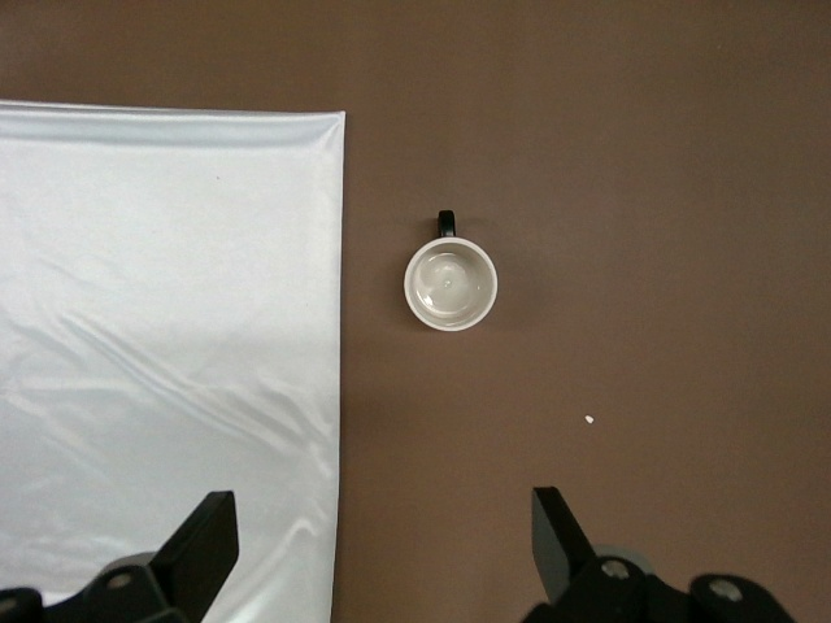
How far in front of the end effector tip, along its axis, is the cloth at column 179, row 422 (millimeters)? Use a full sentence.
The along-axis distance from the fingertips to the cloth at column 179, row 422 works out to 361 millimeters.
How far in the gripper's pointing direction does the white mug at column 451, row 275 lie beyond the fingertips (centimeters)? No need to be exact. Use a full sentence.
The axial distance from the jaws to the white mug at column 451, row 275 is 34 centimeters.
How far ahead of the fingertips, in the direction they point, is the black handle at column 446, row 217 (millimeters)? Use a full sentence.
The remaining forward travel before the fingers are even with the black handle at column 446, row 217 is 353 millimeters.
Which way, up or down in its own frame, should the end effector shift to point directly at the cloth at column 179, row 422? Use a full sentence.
To aim directly at the cloth at column 179, row 422, the end effector must shift, in its own frame, down.
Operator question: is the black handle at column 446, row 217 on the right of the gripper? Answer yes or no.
Yes.
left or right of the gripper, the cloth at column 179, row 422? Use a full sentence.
To reach the cloth at column 179, row 422, the hand has to go left.
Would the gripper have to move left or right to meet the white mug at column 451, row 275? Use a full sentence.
With respect to the fingers, the white mug at column 451, row 275 is located on the right.
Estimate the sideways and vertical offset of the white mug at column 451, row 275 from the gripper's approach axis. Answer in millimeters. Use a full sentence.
Aligning the claw with the white mug at column 451, row 275 in gripper coordinates takes 46 millimeters right and 58 millimeters up.
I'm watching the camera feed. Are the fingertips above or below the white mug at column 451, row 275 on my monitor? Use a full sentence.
The fingertips appear below the white mug at column 451, row 275 in the 2D image.
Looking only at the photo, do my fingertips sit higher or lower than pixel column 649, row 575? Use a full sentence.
The fingertips are higher in the photo.
